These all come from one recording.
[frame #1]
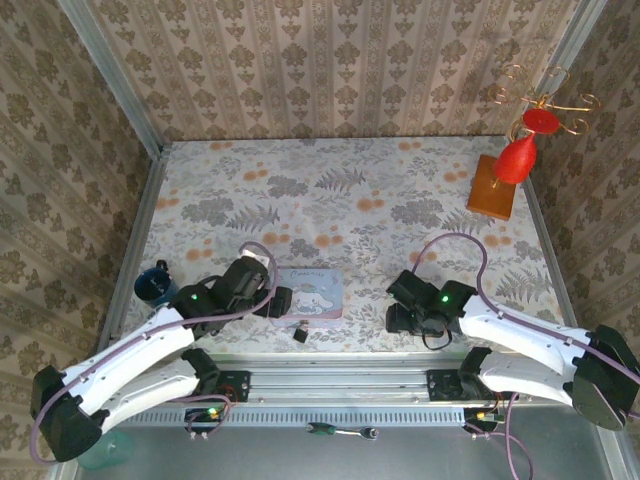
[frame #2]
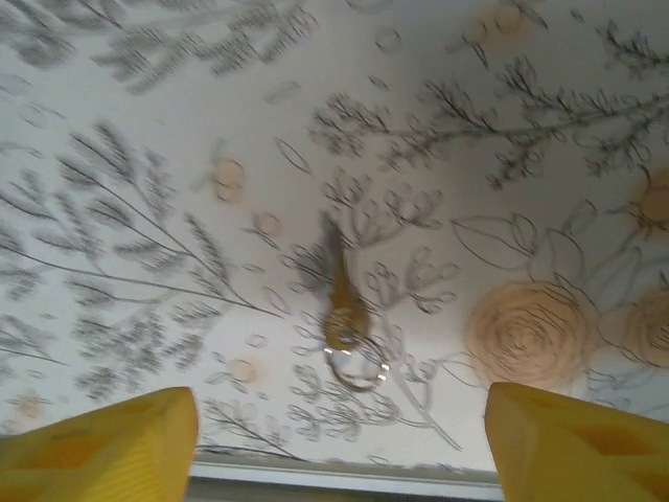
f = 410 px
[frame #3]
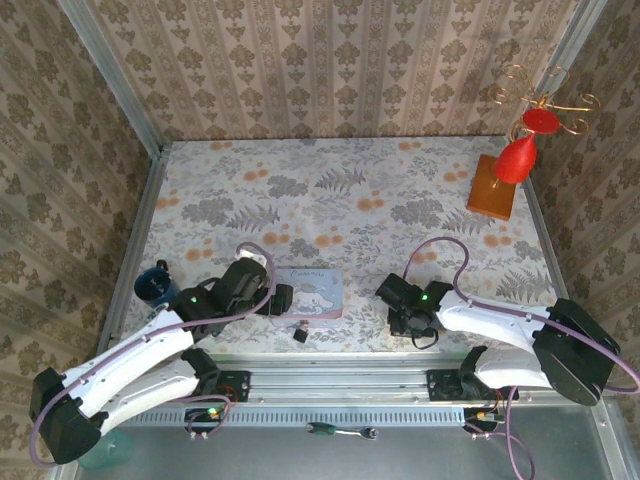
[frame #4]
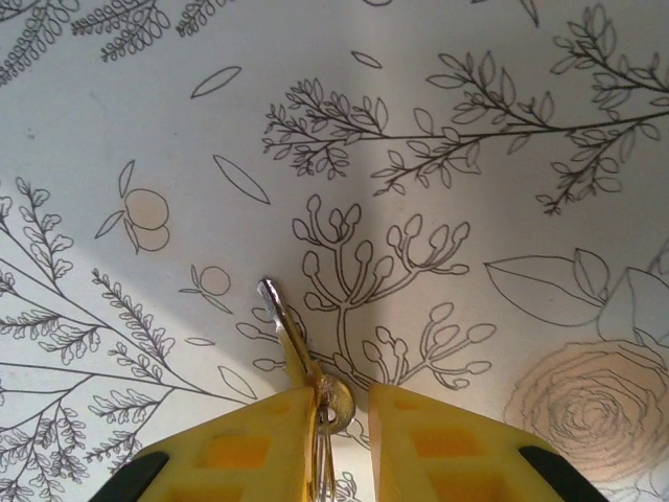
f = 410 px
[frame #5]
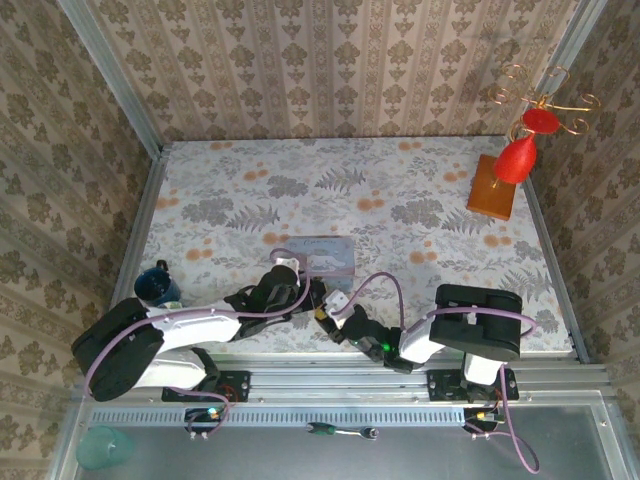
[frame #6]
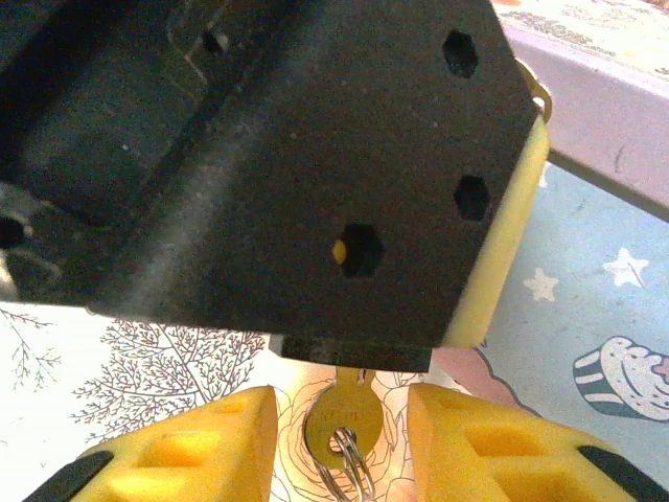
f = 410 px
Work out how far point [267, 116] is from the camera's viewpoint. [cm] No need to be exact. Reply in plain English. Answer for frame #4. Its depth is about 8 cm.
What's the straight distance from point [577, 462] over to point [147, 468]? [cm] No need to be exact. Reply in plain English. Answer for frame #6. My estimate is 6 cm.
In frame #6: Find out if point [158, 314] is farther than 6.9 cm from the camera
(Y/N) N.
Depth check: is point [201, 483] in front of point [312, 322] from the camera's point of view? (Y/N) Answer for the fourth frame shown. Y.
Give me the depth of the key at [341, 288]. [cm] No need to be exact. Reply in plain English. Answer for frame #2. Its depth is about 13 cm.
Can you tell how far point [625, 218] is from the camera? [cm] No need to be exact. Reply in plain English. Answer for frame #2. Estimated at 11 cm.
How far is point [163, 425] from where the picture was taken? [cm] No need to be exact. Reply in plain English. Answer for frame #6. Close to 7 cm.
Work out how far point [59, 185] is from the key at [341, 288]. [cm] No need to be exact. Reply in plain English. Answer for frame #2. approx 10 cm
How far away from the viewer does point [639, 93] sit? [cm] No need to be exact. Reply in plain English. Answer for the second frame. It's 11 cm away.
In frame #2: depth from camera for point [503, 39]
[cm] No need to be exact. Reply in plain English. Estimated at 11 cm.
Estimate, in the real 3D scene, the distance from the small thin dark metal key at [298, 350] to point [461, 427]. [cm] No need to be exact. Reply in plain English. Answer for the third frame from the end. Looks like 4 cm.
